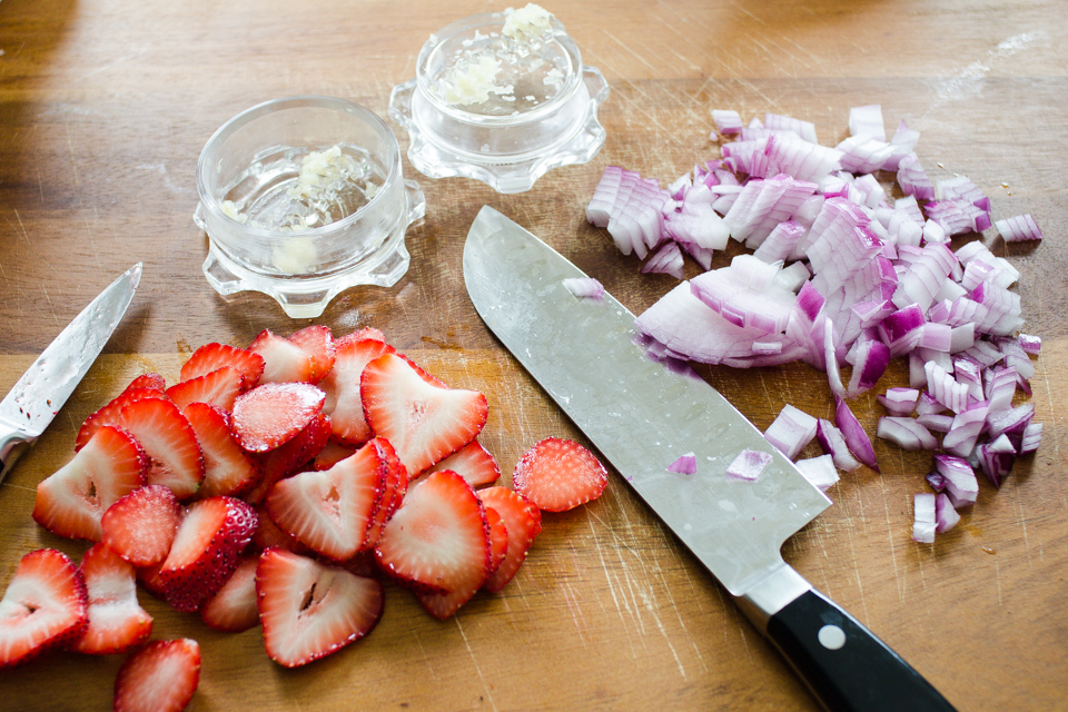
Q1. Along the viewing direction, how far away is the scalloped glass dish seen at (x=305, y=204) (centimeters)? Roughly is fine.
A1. 38

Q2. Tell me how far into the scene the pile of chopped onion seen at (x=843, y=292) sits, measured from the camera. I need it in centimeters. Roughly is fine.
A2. 35

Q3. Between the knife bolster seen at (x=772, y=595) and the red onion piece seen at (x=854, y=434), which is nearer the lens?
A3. knife bolster

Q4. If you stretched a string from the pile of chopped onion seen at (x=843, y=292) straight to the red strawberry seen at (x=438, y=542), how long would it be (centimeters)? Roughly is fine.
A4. 17

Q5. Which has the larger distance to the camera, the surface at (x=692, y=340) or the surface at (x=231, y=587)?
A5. surface at (x=692, y=340)

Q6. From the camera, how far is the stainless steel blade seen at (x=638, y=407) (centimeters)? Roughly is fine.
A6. 33

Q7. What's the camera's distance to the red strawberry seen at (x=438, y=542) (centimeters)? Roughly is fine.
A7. 29

